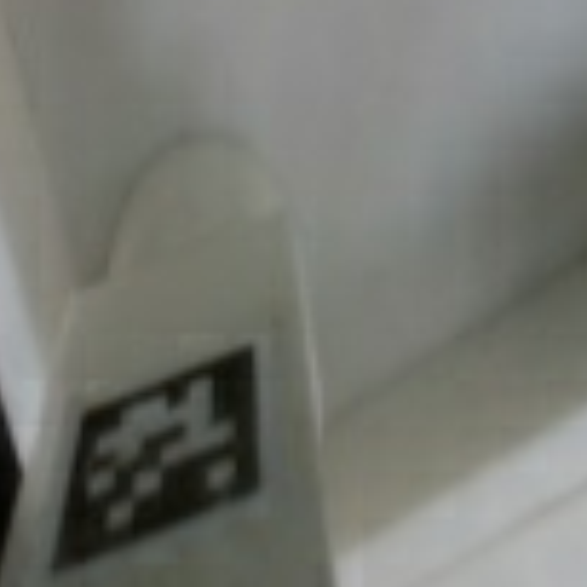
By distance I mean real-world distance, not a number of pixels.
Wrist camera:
Length of the straight line joining the spot at (411, 244) and the spot at (342, 279)? Tell me briefly.

Close to 1.2 centimeters.

If I'm looking through this camera, how far away is the spot at (509, 434)? Tell me briefly.

Somewhere near 13.6 centimeters.

Which is closest to the camera between the spot at (342, 279) and the spot at (14, 422)? Tell me briefly.

Going with the spot at (14, 422).

Distance from camera to the spot at (509, 578): does it exceed 25 centimeters?

No

